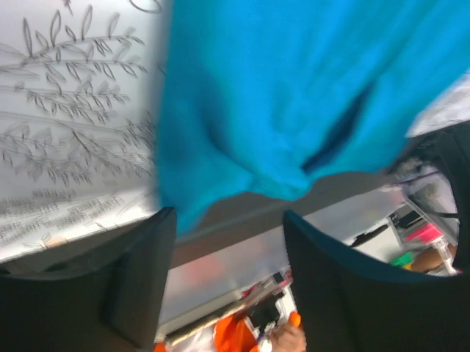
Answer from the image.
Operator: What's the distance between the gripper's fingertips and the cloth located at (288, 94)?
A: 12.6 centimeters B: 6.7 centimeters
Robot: B
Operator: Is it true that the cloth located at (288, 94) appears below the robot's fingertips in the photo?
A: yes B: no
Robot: B
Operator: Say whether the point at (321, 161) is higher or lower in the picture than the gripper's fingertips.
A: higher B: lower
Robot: A
